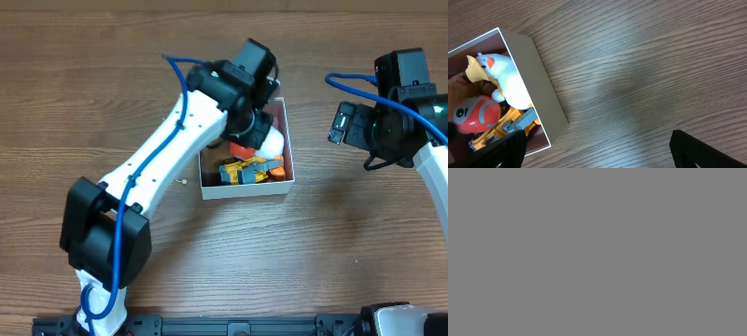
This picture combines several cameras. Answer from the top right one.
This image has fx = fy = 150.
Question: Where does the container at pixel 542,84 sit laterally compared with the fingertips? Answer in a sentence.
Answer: The side-to-side move that centers the gripper on the container at pixel 542,84 is 9.7 cm to the left.

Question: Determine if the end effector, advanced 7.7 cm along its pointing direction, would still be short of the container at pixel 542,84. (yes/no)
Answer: yes

